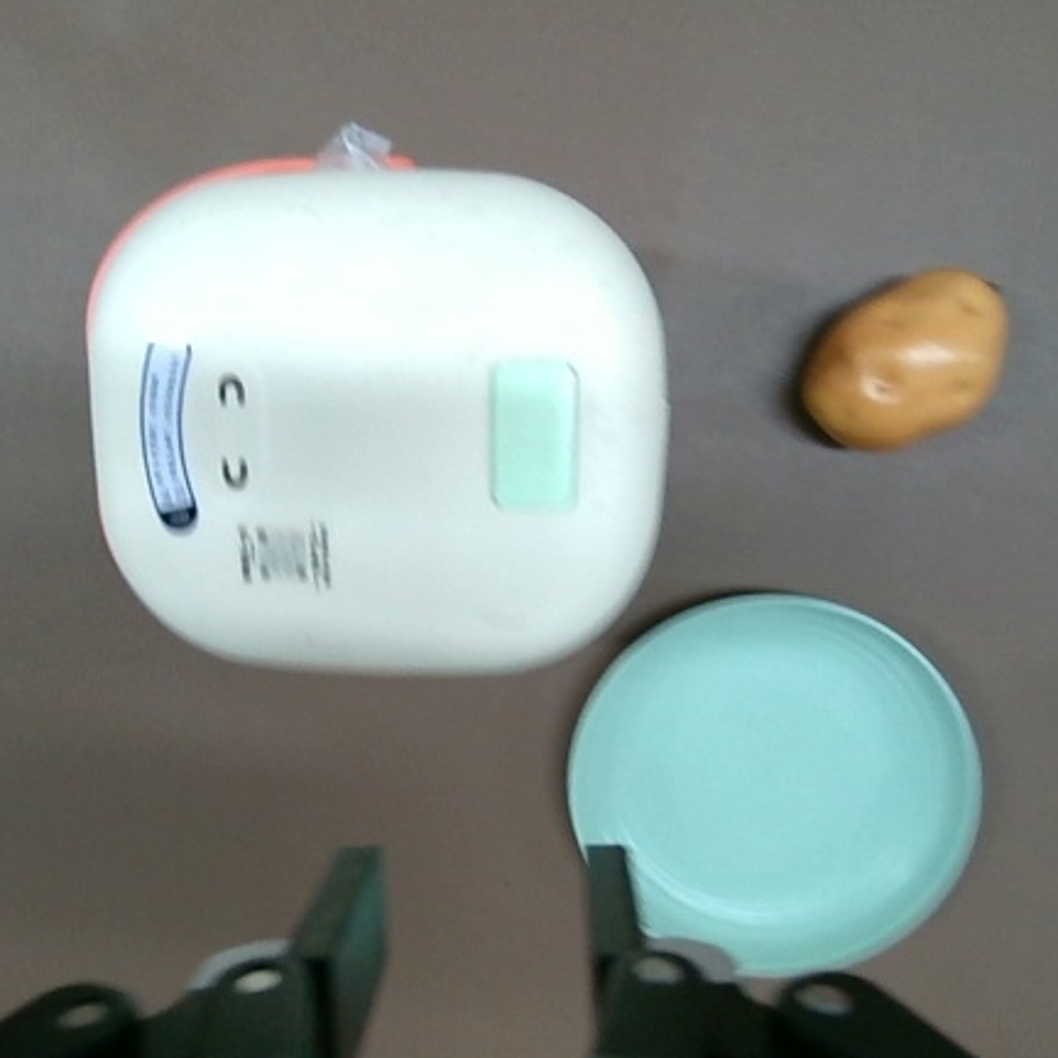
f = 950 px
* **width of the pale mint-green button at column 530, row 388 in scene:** 1.0 inches.
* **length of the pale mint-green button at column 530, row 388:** 1.8 inches.
